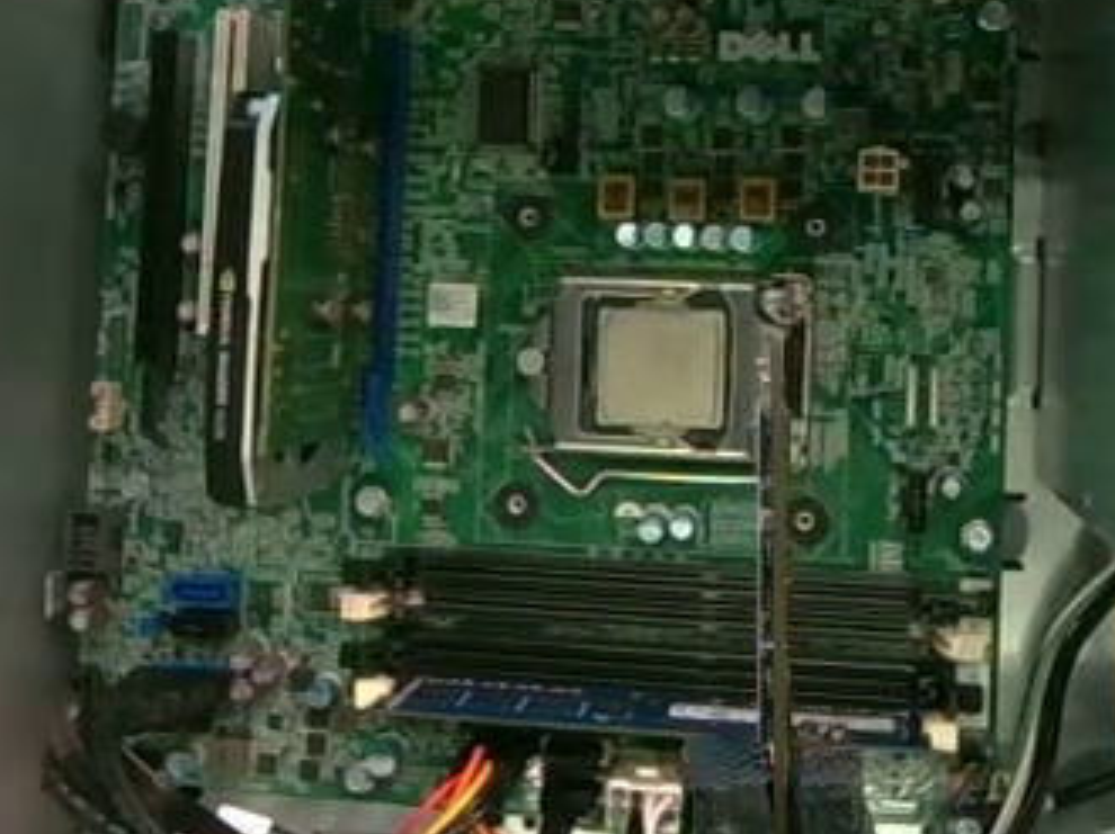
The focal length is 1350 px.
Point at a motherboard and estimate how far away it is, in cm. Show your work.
Position in the image: (454, 217)
Opposite edges: (106, 296), (1006, 368)
Span in pixels = √((1006 - 106)² + (368 - 296)²) = 903 px
Actual span ≈ 24.0 cm
Depth = focal length × actual span / span in pixels = 1350 × 24.0 / 903 = 35.9 cm
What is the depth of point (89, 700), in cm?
33.6
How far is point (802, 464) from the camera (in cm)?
33.8
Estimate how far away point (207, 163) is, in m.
0.349
